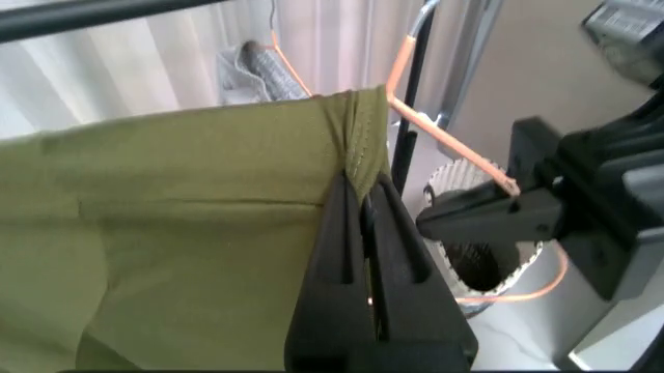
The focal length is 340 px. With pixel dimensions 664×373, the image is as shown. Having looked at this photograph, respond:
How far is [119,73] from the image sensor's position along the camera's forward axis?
3.269 feet

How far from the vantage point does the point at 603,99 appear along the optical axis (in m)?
1.188

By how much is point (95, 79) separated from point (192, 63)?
27.5 centimetres

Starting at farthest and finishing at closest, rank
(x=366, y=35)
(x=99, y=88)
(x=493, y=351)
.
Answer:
(x=366, y=35) > (x=493, y=351) > (x=99, y=88)

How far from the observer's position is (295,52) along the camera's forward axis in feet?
4.155

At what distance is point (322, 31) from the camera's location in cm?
127.4

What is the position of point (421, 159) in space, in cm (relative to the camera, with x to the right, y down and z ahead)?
(50.1, -15.4, 185.3)

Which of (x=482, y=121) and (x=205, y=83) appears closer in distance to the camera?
(x=205, y=83)

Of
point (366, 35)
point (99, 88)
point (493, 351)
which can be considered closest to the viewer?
point (99, 88)

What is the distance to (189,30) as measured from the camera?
1.007 metres

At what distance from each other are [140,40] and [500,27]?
4.517ft

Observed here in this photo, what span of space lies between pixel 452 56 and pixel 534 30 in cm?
48.2

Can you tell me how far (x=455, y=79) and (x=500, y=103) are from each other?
29.7 cm

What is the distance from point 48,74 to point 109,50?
165 mm

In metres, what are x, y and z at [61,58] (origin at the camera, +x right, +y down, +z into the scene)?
(-0.710, -0.341, 0.886)

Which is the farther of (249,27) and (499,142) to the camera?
(499,142)

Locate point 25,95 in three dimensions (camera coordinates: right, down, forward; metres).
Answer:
(-0.824, -0.248, 0.907)

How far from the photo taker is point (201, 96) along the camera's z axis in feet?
3.882

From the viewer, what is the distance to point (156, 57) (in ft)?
3.321

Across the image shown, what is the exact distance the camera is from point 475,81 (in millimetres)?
1629

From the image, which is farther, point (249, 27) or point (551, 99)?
point (551, 99)

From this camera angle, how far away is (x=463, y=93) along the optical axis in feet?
5.615

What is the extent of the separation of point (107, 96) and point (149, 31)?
0.239m
